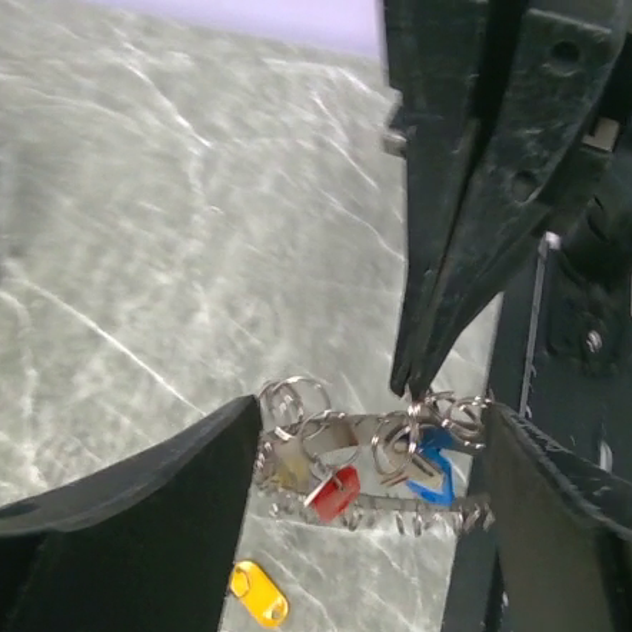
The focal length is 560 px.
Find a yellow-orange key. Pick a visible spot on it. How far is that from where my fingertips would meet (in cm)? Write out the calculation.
Where the fingertips would meet: pixel (370, 413), depth ≈ 14.9 cm
Yellow-orange key: pixel (253, 586), depth ≈ 37.7 cm
Forward = object depth - fingertip depth = 37.7 - 14.9 = 22.8 cm
Right of the fingertips ≈ -8.8 cm
Down from the fingertips ≈ 14.5 cm
Total distance = √(forward² + right² + down²) = √(22.8² + (-8.8)² + 14.5²) = 28.4 cm
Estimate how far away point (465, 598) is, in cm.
38.5
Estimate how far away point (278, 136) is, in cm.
58.1
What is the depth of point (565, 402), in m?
0.454
